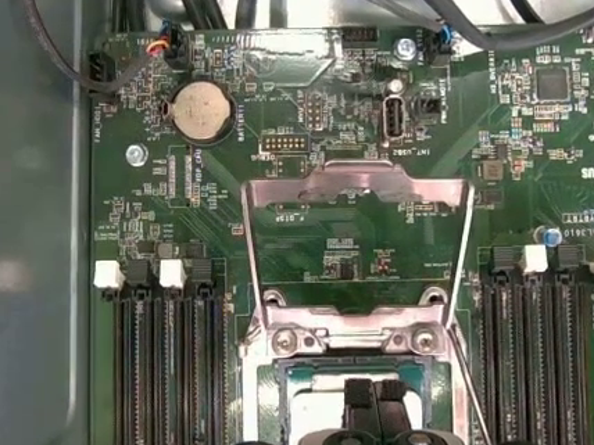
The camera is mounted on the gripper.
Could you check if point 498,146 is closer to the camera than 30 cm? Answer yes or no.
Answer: Yes
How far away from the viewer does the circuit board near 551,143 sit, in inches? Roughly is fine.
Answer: It's roughly 7 in from the lens.
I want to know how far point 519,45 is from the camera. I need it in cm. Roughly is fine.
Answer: I'd estimate 18 cm.
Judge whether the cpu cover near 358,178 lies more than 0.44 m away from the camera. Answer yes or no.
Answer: No
